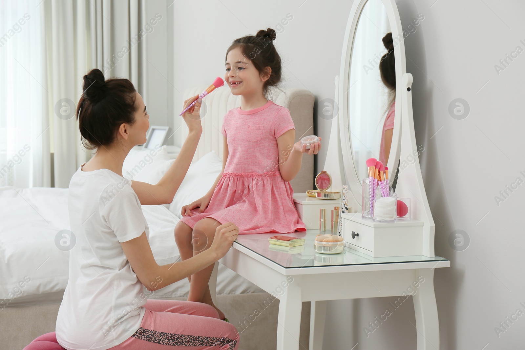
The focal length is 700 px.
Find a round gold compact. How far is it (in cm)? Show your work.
Pixel: (323, 187)
Opposite edges: (317, 174), (328, 199)
Span in pixels = √((328 − 317)² + (199 − 174)²) = 27 px
Real span ≈ 8.9 cm
Depth = focal length × real span / span in pixels = 700 × 8.9 / 27 = 230.7 cm
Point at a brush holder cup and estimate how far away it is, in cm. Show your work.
Pixel: (367, 199)
Opposite edges: (366, 218), (367, 177)
Span in pixels = √((367 − 366)² + (218 − 177)²) = 41 px
Real span ≈ 11.2 cm
Depth = focal length × real span / span in pixels = 700 × 11.2 / 41 = 191.2 cm
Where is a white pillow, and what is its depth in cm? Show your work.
Pixel: (197, 181)
Opposite edges: (173, 212), (218, 155)
Span in pixels = √((218 − 173)² + (212 − 155)²) = 73 px
Real span ≈ 32.7 cm
Depth = focal length × real span / span in pixels = 700 × 32.7 / 73 = 313.6 cm
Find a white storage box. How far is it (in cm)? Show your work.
Pixel: (383, 236)
Opposite edges: (343, 230), (421, 242)
Span in pixels = √((421 − 343)² + (242 − 230)²) = 79 px
Real span ≈ 20.8 cm
Depth = focal length × real span / span in pixels = 700 × 20.8 / 79 = 184.3 cm
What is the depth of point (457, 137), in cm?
186.0
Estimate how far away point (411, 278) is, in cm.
184.9
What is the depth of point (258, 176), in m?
2.24
